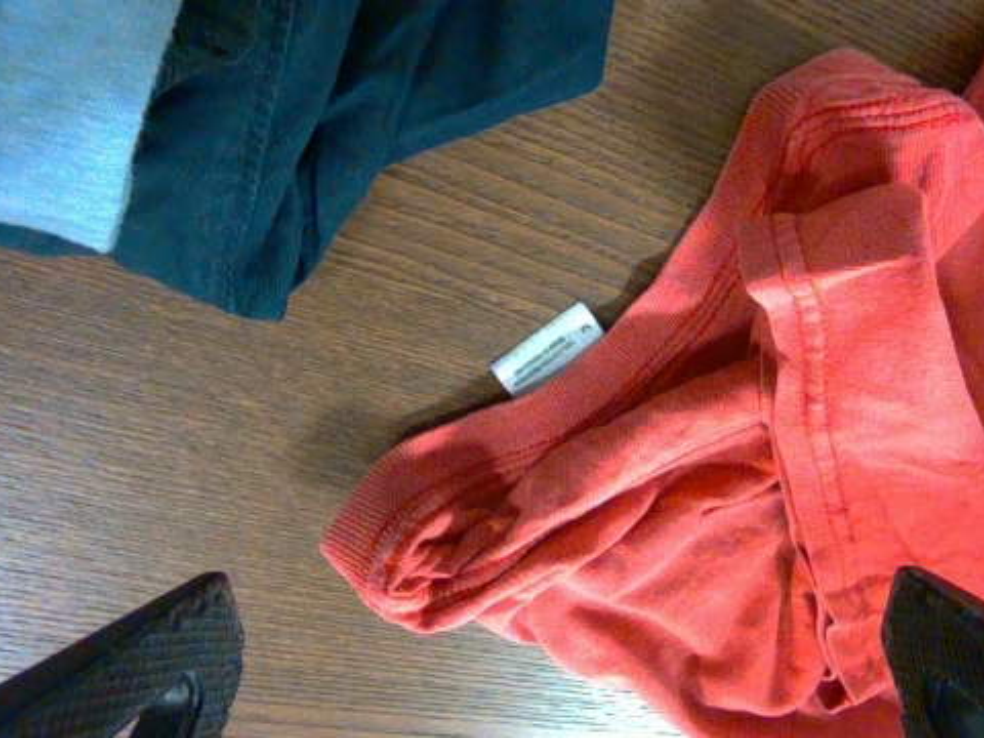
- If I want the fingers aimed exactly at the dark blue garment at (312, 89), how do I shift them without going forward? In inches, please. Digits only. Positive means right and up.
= -2.1, 2.5
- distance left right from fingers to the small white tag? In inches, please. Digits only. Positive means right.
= -0.1
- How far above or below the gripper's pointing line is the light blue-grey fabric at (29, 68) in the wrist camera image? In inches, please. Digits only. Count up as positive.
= 2.7
